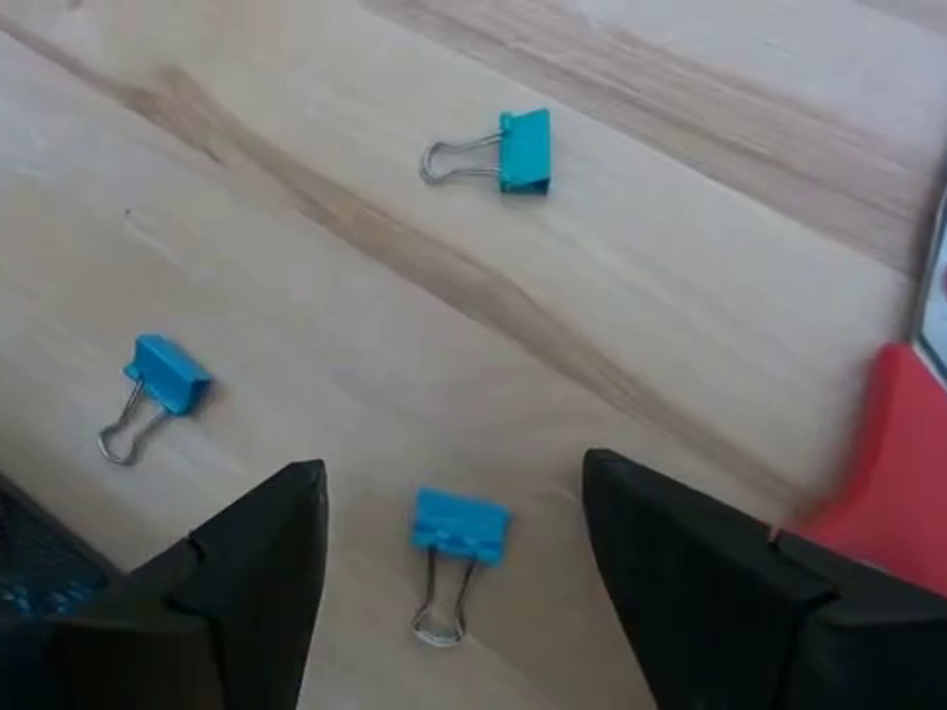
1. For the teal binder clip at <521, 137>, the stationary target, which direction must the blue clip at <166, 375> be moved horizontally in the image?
Right.
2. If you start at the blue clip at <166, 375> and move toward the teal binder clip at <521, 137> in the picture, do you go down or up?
Up.
